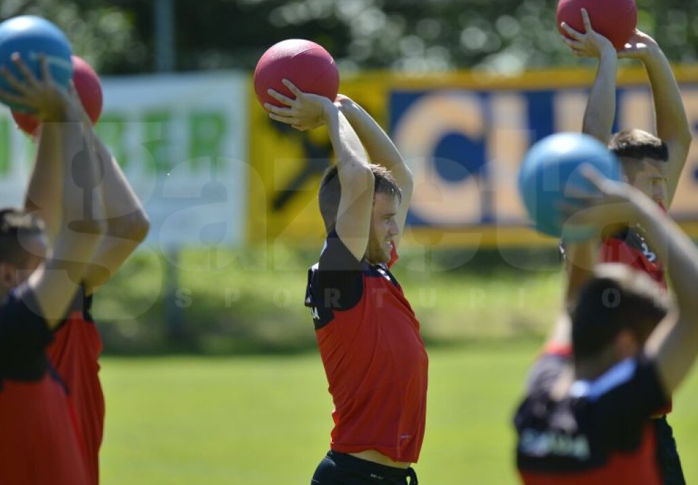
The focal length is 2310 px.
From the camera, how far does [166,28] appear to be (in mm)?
44875

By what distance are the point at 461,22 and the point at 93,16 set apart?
438 inches

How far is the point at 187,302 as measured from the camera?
49.5 meters

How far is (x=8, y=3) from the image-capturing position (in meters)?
56.7

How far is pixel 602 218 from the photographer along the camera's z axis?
7749 millimetres

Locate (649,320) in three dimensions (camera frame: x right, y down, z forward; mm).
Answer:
(985, 255, 7553)

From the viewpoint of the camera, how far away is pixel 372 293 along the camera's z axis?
10.5 m

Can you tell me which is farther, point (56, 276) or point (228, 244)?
point (228, 244)

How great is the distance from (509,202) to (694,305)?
33.7 meters

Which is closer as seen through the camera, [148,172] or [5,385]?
[5,385]

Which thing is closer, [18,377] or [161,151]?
[18,377]

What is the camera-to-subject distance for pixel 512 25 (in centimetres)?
6337

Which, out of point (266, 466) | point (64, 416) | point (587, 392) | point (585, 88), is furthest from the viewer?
point (585, 88)

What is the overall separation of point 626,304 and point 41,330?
2.12 metres

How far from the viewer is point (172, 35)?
51875 millimetres

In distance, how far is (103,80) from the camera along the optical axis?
1726 inches

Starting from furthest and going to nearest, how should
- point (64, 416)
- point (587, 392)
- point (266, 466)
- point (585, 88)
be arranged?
point (585, 88), point (266, 466), point (64, 416), point (587, 392)

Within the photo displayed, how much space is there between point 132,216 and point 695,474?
12.4 m

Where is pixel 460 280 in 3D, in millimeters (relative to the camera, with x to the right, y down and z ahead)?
(2723, 924, 56381)

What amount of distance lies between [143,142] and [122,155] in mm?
448

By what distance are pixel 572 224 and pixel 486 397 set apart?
77.8 feet

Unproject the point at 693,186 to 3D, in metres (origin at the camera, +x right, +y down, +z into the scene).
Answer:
(6.08, -0.98, 40.71)

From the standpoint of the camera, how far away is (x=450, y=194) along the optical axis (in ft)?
134
